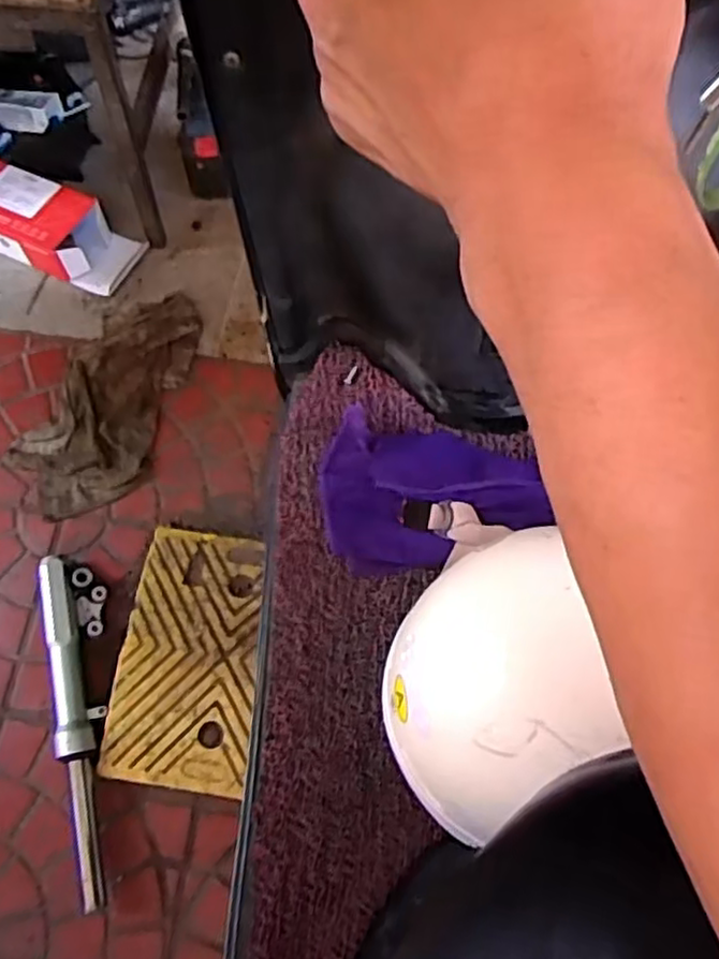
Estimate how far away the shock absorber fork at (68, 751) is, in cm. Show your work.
Edges: (59, 557), (93, 913)
True size ≈ 41.6 cm
Size in pixels = √((93 - 59)² + (913 - 557)²) = 358 px
Focal length ≈ 730 px
Distance from the camera = focal length × true size / size in pixels = 730 × 41.6 / 358 = 84.8 cm
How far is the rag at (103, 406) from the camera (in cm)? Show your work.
Edges: (184, 294), (42, 515)
True size ≈ 35.8 cm
Size in pixels = √((184 - 42)² + (515 - 294)²) = 263 px
Distance from the camera = focal length × true size / size in pixels = 730 × 35.8 / 263 = 99.4 cm
